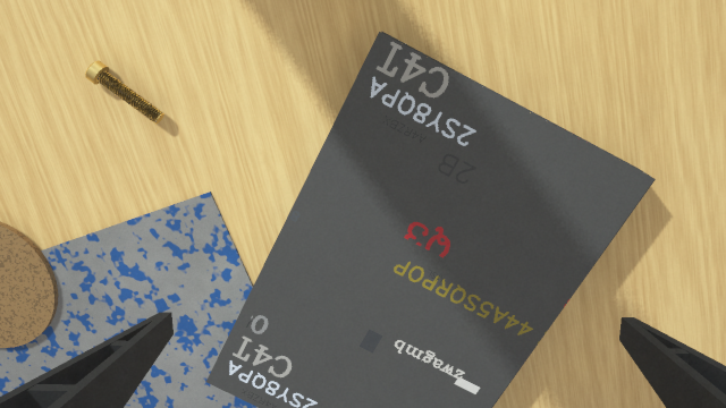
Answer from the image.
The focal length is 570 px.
measured depth of the book at (424, 247): 0.31 m
the spot at (237, 212) → the bolt at (121, 91) length: 0.09 m
distance from camera to the bolt at (121, 91): 0.32 m
the spot at (119, 57) range from camera: 0.32 m
dist the spot at (119, 57) to the book at (424, 247): 0.20 m
depth at the spot at (311, 217): 0.31 m
the spot at (199, 205) distance from lens: 0.34 m
